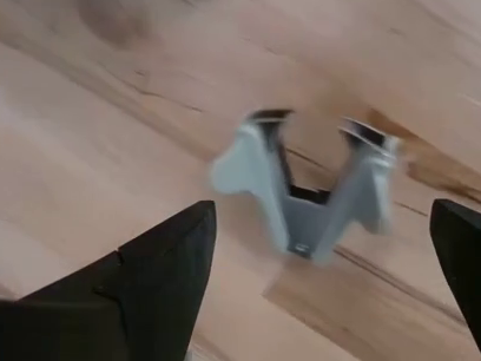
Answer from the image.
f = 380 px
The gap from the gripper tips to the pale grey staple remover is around 1 cm.
